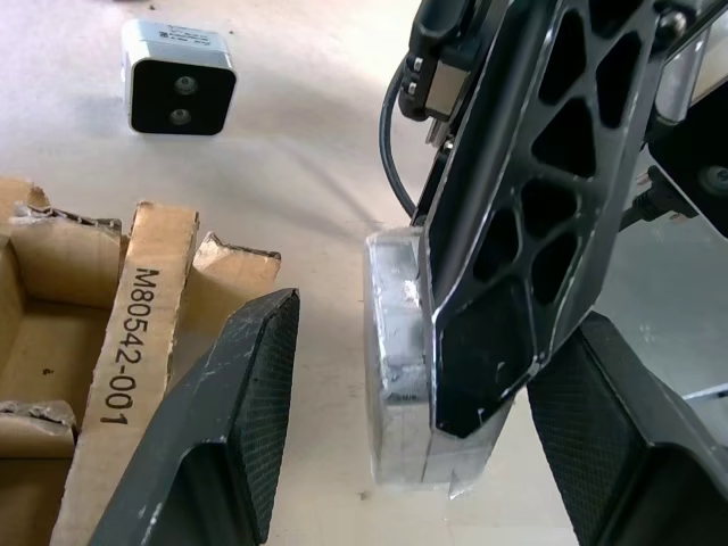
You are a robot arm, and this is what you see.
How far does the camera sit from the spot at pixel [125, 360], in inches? Roughly 4.5 inches from the viewpoint.
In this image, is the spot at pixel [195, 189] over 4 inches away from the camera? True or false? true
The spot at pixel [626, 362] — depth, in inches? Close to 2.7 inches.
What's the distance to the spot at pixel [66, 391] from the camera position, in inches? Looks like 5.2 inches.
